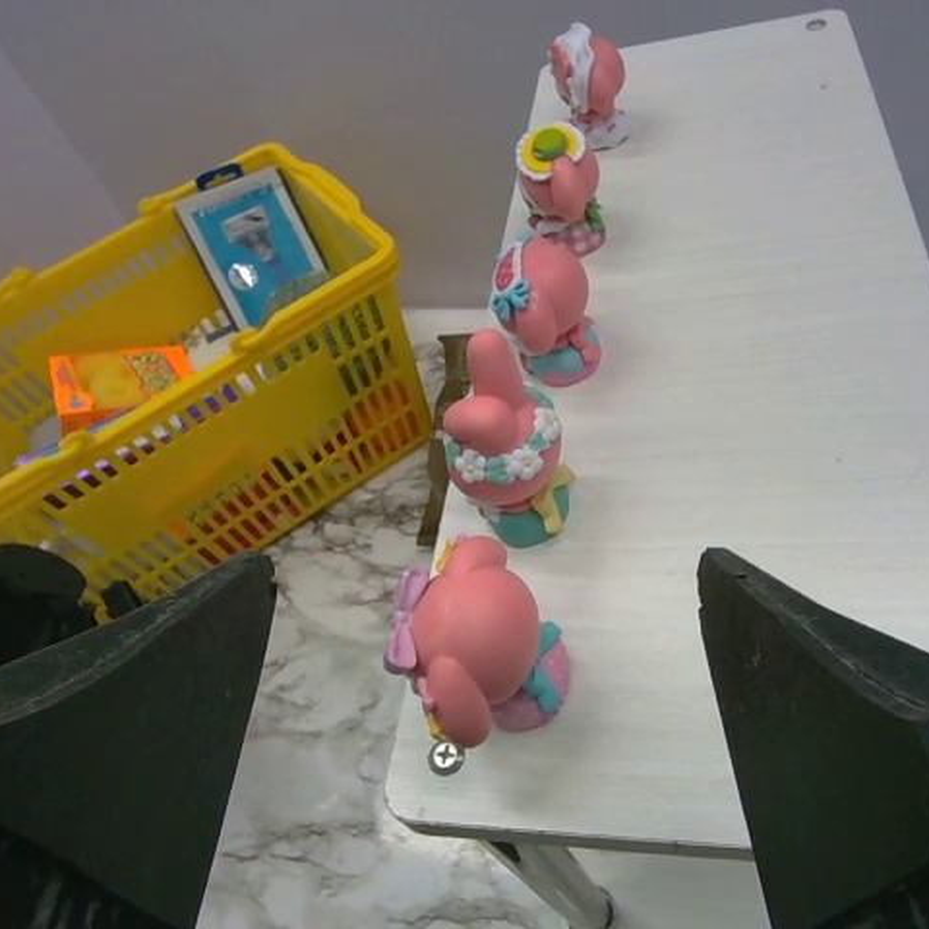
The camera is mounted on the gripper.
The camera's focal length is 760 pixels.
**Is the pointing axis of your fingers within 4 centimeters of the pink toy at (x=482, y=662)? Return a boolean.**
False

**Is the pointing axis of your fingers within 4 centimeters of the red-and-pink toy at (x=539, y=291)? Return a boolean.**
False

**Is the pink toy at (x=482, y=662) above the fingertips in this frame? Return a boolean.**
False.

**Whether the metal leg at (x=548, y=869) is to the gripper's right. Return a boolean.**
True

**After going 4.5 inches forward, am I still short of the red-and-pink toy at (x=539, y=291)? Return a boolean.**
True

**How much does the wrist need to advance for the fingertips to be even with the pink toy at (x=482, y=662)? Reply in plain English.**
The approach depth from the fingertips to the pink toy at (x=482, y=662) is about 1 centimeter.

